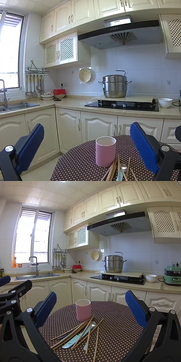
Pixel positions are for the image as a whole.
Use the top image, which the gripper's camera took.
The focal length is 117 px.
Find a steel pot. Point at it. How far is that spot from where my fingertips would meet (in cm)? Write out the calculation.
Where the fingertips would meet: pixel (86, 123), depth ~ 13.1 cm
Steel pot: pixel (114, 87), depth ~ 123.9 cm
Ahead = object depth - fingertip depth = 123.9 - 13.1 = 110.8 cm
Right of the fingertips ~ 30.7 cm
Down from the fingertips ~ -9.5 cm
Total distance = sqrt(ahead**2 + right**2 + down**2) = sqrt(110.8**2 + 30.7**2 + (-9.5)**2) = 115.4 cm
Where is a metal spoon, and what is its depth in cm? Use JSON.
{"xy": [123, 168], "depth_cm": 34.2}
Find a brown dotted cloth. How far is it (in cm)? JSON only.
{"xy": [74, 177], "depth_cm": 30.9}
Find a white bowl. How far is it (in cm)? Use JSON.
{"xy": [165, 102], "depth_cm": 92.1}
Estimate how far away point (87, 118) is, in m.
1.23
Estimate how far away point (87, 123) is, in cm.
124.2
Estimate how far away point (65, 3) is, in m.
1.46
